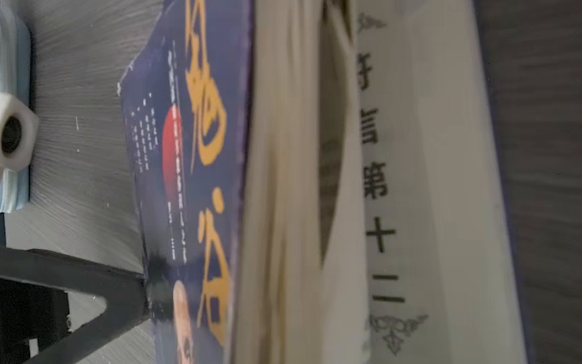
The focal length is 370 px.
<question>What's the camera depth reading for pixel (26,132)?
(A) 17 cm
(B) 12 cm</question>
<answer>A</answer>
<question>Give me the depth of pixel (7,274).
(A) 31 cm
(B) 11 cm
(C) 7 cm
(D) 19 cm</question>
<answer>B</answer>
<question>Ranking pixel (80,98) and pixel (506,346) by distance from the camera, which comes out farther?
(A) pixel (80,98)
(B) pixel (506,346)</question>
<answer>A</answer>
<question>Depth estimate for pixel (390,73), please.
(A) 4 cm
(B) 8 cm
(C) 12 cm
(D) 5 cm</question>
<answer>C</answer>
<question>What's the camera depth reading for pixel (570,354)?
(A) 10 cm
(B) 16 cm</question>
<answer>A</answer>
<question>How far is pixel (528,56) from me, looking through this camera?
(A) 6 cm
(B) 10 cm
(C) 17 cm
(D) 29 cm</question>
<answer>B</answer>
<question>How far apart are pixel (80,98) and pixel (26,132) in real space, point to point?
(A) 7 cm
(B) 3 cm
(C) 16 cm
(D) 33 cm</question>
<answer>A</answer>
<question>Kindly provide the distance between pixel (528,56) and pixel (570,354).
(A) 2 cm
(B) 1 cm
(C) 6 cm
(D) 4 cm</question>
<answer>C</answer>
